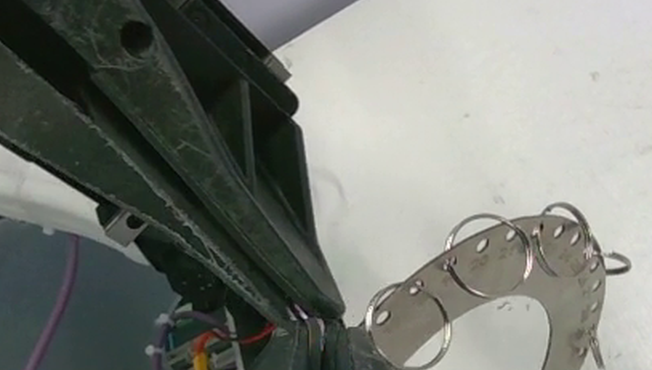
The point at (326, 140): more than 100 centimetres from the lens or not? No
